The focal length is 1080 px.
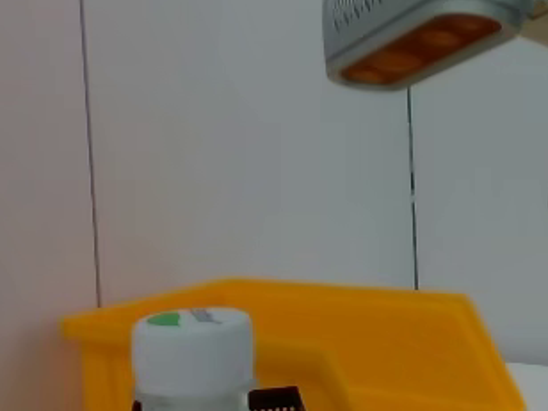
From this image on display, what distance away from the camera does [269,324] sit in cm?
68.8

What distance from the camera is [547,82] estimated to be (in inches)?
36.15

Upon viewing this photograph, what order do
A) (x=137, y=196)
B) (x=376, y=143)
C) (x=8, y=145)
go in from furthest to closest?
(x=376, y=143) > (x=137, y=196) > (x=8, y=145)

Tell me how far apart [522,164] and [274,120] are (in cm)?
24.7

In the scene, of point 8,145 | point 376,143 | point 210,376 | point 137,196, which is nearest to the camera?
point 210,376

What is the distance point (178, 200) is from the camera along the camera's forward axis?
0.731 m

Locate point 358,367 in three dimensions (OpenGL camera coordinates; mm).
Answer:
(50, -97, -650)

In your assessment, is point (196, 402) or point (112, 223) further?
point (112, 223)

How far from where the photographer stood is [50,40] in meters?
0.639

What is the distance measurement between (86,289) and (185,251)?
9.4 cm

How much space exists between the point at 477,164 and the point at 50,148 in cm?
44.7

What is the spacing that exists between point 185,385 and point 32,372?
37.4cm

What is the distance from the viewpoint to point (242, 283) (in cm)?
70.4

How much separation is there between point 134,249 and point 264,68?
19.1 cm

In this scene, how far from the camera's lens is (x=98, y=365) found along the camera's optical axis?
0.609m

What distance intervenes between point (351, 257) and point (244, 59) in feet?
0.710

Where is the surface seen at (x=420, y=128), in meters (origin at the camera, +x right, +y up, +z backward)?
(0.135, 0.070, -0.988)

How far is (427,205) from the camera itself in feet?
3.251

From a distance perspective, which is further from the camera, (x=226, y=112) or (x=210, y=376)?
(x=226, y=112)

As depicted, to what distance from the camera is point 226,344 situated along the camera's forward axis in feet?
0.917

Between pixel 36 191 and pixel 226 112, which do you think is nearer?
pixel 36 191

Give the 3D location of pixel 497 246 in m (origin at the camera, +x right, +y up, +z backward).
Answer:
(0.199, -0.037, -0.957)

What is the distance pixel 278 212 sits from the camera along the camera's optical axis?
0.828 meters
